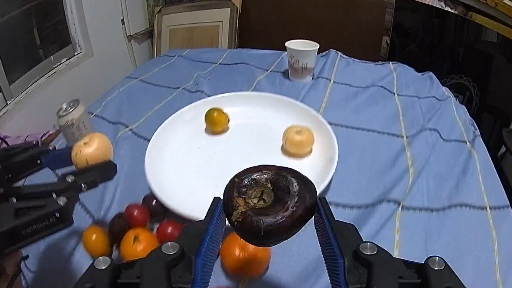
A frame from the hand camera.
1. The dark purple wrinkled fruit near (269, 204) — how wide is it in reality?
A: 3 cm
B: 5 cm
B
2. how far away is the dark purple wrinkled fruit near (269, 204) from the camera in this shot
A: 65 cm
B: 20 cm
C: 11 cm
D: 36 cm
C
